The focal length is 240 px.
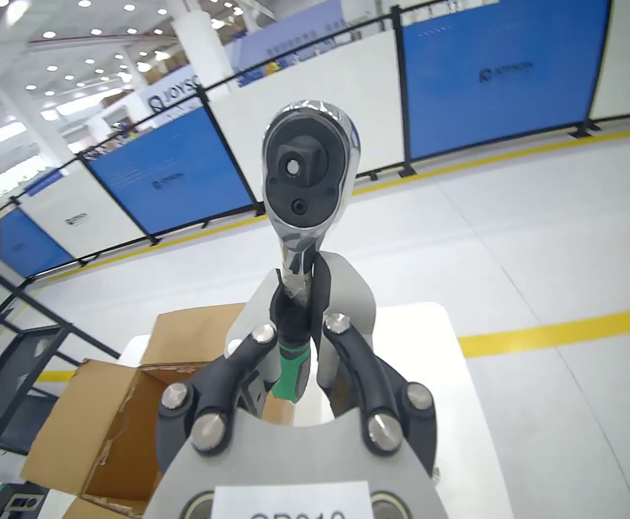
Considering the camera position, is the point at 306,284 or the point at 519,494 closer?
the point at 306,284

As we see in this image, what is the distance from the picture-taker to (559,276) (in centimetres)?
111.3

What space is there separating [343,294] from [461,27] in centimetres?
234.3

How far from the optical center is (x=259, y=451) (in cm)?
5.5

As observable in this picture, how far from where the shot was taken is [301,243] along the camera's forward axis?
0.324 feet

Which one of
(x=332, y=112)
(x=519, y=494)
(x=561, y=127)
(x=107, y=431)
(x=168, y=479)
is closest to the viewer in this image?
(x=168, y=479)

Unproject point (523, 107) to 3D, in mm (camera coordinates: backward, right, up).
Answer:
(-1735, 1719, 1265)

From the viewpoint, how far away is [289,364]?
0.134 meters

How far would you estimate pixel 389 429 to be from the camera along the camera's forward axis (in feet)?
0.186

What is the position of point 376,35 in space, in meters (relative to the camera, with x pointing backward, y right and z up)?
(-1.529, 0.472, 1.597)

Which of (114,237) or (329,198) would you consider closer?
(329,198)

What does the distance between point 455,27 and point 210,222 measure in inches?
107.31

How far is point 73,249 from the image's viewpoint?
118.27 inches

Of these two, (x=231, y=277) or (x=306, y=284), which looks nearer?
(x=306, y=284)

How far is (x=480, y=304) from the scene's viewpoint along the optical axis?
114.4cm

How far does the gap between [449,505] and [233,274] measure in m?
1.777

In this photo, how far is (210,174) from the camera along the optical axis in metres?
2.299

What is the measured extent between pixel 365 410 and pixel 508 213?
1950 mm

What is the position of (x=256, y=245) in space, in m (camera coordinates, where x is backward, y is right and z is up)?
(-2.083, -0.463, 0.150)

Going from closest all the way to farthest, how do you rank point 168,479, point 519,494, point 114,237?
point 168,479 < point 519,494 < point 114,237

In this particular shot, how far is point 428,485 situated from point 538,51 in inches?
104.72

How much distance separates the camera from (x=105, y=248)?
2.975 metres

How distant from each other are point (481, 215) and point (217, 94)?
2197 millimetres
